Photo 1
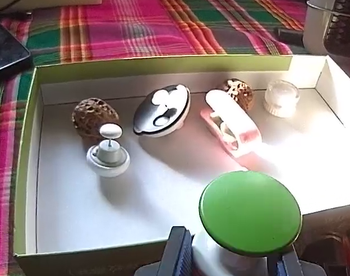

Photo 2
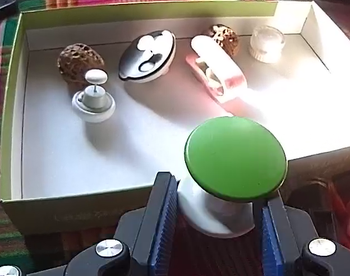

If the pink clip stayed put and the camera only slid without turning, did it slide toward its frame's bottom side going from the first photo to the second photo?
yes

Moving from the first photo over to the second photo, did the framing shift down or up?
down

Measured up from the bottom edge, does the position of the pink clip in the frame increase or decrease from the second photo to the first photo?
decrease

